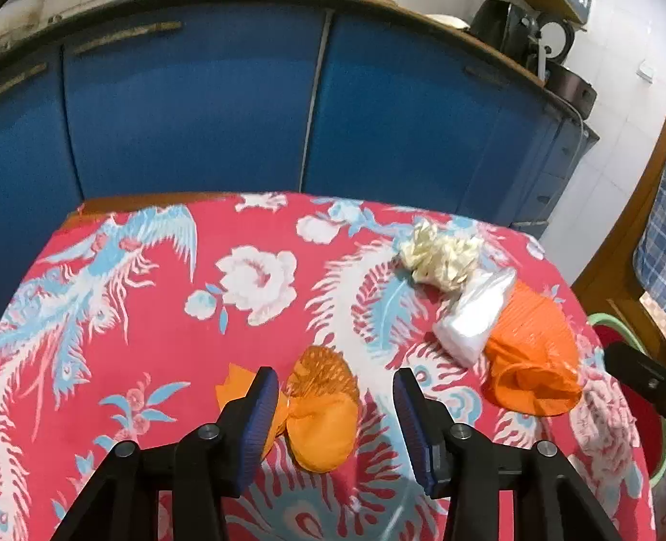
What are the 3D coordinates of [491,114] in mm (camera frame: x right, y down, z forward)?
(372, -383, 569)

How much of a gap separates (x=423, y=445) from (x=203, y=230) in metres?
0.23

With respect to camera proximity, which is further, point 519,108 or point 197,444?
point 519,108

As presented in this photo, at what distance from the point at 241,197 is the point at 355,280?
0.477 ft

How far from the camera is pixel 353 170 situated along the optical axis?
55.2 centimetres

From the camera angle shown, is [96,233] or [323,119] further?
[323,119]

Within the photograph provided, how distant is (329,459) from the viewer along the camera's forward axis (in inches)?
4.25

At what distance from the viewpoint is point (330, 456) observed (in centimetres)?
10.8

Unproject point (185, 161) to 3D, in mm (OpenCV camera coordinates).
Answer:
(-224, -171, 395)

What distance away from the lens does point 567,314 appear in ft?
0.76

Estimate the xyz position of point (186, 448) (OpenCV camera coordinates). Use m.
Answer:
(-0.040, 0.047, 0.063)

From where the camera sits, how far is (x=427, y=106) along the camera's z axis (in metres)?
0.50

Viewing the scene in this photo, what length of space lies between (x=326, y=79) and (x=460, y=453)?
0.49m

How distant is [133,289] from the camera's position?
17.9 cm

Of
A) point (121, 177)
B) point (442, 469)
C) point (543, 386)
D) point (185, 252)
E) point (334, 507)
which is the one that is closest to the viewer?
point (442, 469)

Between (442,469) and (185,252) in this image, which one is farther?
(185,252)

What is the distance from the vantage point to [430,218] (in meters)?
0.30

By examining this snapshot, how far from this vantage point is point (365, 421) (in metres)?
0.14

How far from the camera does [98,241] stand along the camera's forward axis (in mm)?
208

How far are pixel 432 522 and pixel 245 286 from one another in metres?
0.18

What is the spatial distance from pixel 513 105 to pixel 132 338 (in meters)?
0.85

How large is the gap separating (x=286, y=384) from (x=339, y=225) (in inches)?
6.10

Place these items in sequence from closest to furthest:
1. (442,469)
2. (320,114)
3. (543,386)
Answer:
(442,469)
(543,386)
(320,114)
